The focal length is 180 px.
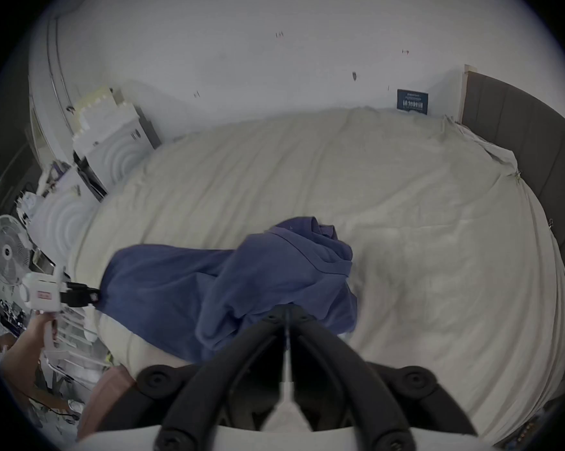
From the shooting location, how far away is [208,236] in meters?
0.35

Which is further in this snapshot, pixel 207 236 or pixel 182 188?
pixel 182 188

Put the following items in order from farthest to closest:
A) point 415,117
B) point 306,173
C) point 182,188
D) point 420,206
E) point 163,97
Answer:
point 163,97 → point 415,117 → point 182,188 → point 306,173 → point 420,206

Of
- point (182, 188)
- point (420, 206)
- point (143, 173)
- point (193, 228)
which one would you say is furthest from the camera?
point (143, 173)

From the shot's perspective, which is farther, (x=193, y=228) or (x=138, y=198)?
(x=138, y=198)

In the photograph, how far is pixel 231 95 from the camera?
907 mm

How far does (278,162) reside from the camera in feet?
1.56

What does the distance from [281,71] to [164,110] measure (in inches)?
38.68

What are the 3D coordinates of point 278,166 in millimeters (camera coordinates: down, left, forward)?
(-153, 11, 460)

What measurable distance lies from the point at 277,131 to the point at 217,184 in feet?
1.15

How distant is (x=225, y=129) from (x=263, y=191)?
71.9cm

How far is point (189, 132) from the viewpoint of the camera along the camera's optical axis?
1.07m

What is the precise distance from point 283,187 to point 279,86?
788 mm

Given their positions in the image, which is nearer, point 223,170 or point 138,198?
point 223,170

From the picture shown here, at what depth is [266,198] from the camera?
384 millimetres

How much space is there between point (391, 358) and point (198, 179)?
62.2 cm

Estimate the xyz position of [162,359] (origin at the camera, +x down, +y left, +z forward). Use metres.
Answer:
(0.216, 0.198, 0.202)

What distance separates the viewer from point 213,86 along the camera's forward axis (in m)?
0.88

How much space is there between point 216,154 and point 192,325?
1.970 feet

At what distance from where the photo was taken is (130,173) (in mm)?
884

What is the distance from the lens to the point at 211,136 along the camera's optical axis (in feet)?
2.79

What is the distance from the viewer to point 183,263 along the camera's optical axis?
291 millimetres

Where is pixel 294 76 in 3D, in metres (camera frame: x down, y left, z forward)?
(-0.780, -0.054, 0.748)
